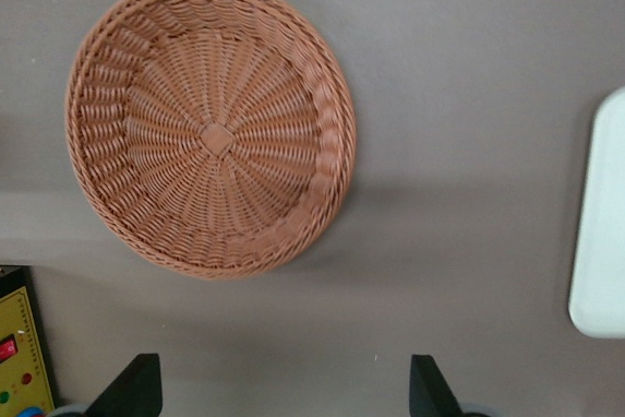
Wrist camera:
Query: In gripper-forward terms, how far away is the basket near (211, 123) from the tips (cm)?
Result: 31.6
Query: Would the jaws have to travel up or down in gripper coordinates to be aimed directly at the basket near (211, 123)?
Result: up
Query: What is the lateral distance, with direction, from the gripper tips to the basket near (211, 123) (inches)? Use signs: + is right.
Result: -4.1
